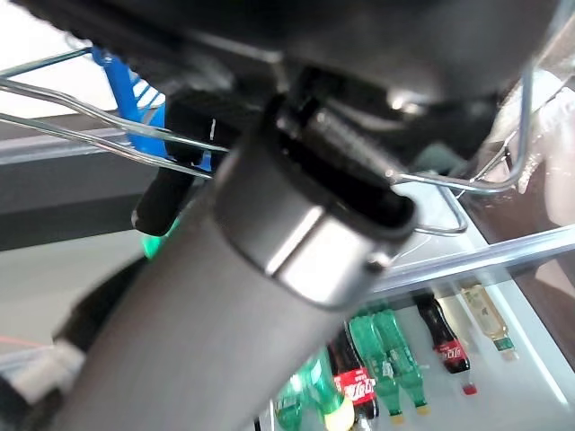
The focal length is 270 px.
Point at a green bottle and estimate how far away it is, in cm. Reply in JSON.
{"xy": [406, 368], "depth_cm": 61.9}
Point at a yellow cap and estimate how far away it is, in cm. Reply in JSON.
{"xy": [396, 417], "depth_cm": 61.0}
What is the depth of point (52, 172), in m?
0.59
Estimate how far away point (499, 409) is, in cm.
63.7
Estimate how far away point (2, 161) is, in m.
0.55
